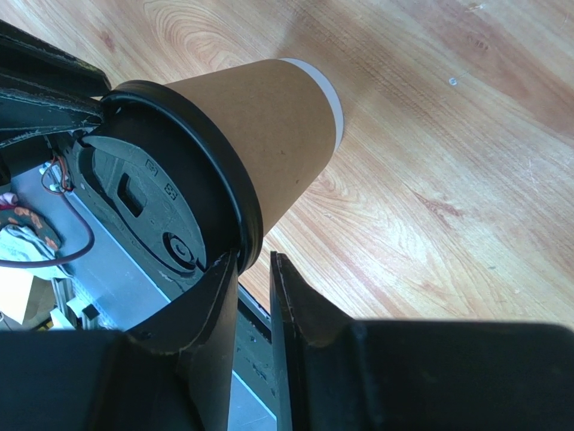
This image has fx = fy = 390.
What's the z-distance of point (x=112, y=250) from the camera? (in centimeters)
52.2 cm or so.
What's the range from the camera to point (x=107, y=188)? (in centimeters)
Roughly 15.4 cm from the viewpoint.
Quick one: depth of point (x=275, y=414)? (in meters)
Somewhere near 0.451 m.
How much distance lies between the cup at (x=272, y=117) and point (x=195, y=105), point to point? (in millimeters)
Approximately 34 mm.
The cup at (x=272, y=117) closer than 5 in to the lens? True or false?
false
